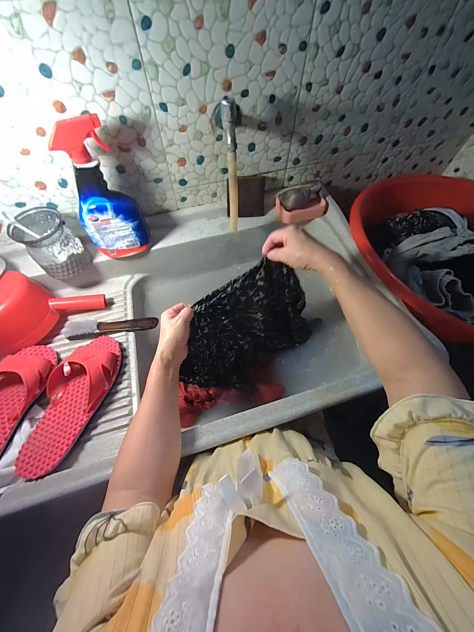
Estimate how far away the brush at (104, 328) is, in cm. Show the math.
Opposite edges: (62, 332), (157, 319)
Real size across the line of sight ≈ 22.3 cm
Size in the image = √((157 - 62)² + (332 - 319)²) = 96 px
Focal length ≈ 240 px
Depth = focal length × real size / size in the image = 240 × 22.3 / 96 = 55.8 cm
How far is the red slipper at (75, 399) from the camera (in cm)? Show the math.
Opposite edges: (111, 337), (18, 476)
Real size across the line of sight ≈ 31.4 cm
Size in the image = √((111 - 18)² + (476 - 337)²) = 167 px
Depth = focal length × real size / size in the image = 240 × 31.4 / 167 = 45.1 cm
